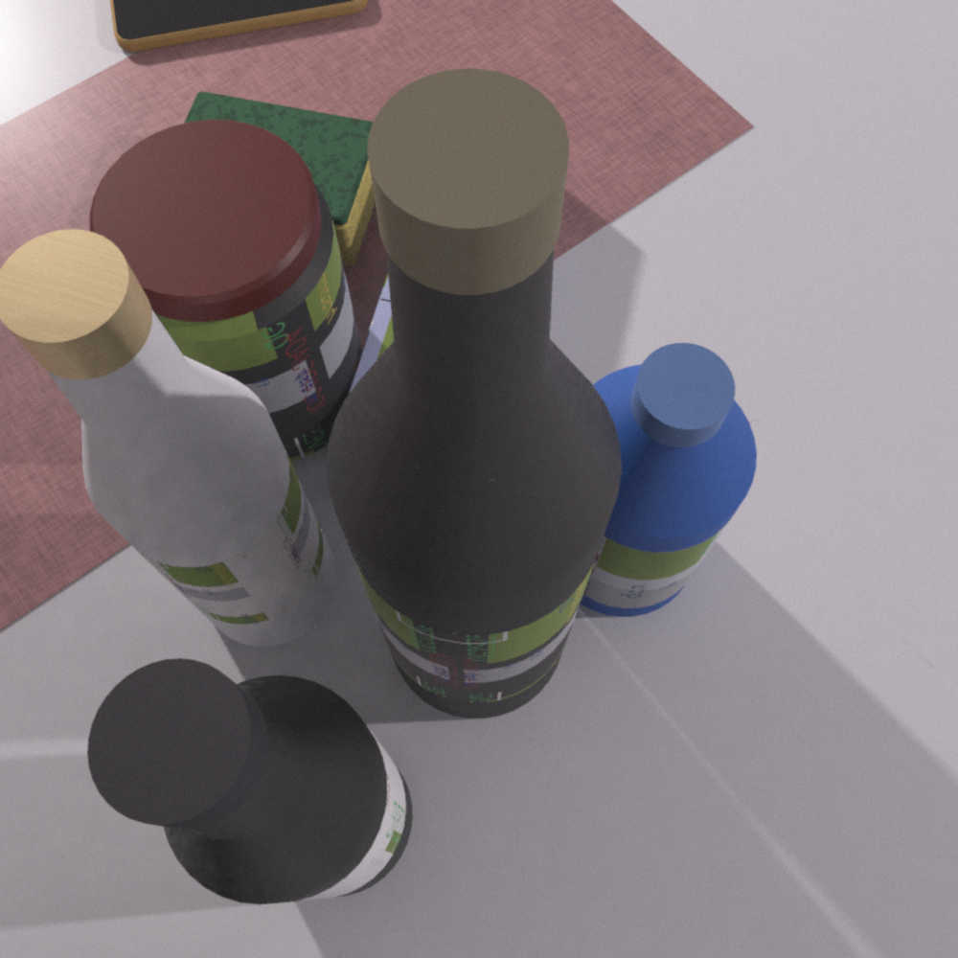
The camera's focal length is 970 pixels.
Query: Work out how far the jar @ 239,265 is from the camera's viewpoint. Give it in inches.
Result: around 13.1 inches
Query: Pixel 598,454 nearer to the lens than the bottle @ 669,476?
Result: yes
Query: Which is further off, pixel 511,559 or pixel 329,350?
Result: pixel 329,350
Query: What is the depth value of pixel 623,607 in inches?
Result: around 16.2 inches
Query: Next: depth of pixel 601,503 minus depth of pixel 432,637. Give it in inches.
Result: around -1.7 inches
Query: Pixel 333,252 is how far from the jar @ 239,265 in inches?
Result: around 1.7 inches
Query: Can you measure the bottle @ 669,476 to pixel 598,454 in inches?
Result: around 3.5 inches
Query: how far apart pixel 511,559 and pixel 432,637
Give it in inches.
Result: around 2.5 inches
